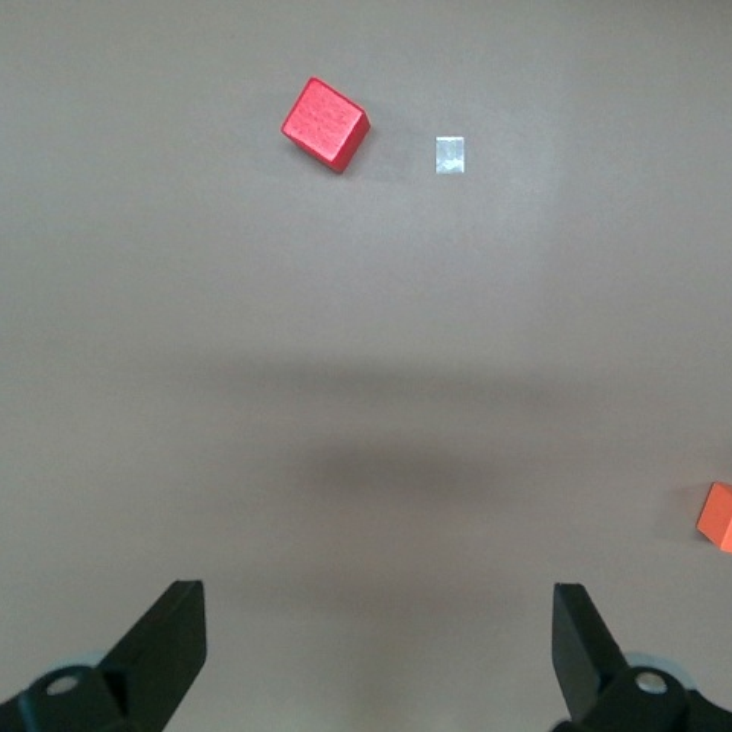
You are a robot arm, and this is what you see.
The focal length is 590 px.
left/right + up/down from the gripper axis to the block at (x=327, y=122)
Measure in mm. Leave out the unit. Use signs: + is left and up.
+61, +230
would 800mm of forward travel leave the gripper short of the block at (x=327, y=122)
No
